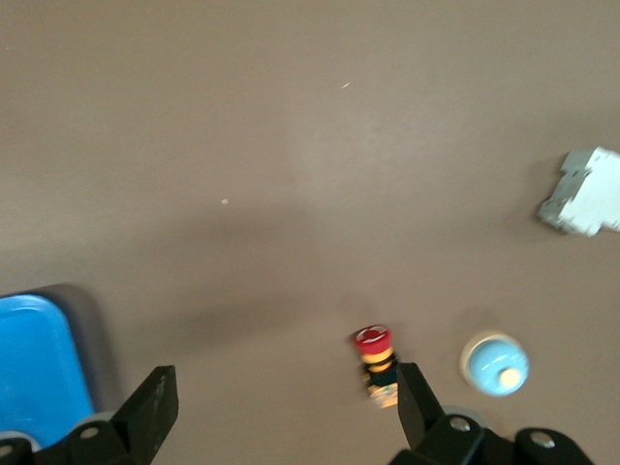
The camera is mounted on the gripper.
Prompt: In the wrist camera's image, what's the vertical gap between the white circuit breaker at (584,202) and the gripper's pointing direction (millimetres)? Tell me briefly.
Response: I'd say 67 mm up.

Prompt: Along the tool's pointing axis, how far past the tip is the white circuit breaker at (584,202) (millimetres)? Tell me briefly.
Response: 204 mm in the pointing direction.

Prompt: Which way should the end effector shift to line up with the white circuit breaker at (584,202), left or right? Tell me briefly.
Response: From what I can see, right.

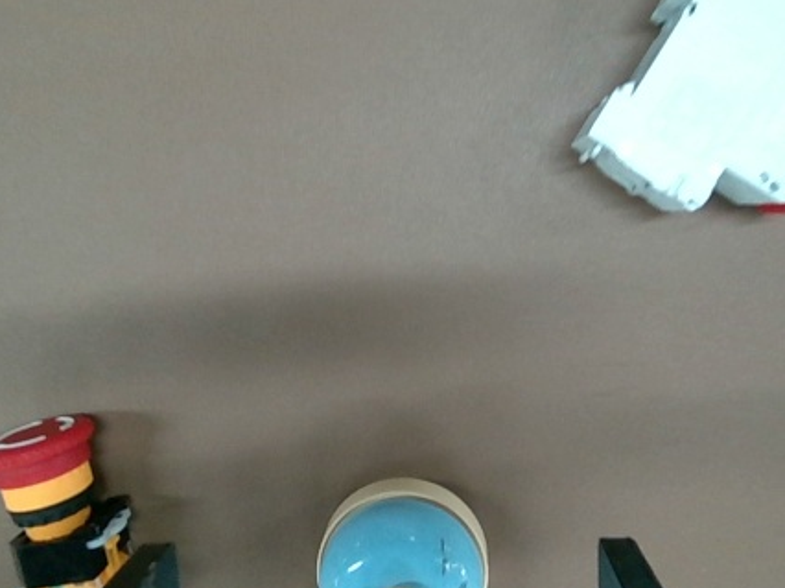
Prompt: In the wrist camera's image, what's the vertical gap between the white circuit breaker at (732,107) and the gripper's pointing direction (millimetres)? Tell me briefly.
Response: I'd say 110 mm up.

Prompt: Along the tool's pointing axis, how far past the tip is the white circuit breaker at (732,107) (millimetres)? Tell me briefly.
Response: 68 mm in the pointing direction.

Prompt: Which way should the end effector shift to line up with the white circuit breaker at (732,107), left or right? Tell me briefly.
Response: From what I can see, right.

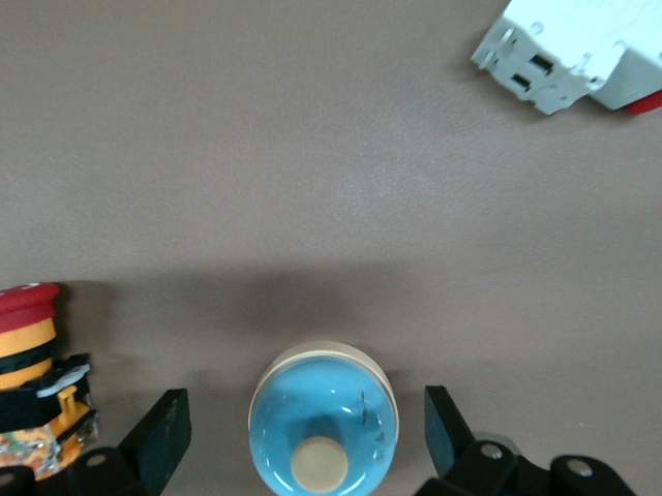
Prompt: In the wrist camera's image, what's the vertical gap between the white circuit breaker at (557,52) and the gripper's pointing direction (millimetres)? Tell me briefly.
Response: I'd say 130 mm up.

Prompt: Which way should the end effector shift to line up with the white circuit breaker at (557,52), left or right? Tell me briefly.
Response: From what I can see, right.

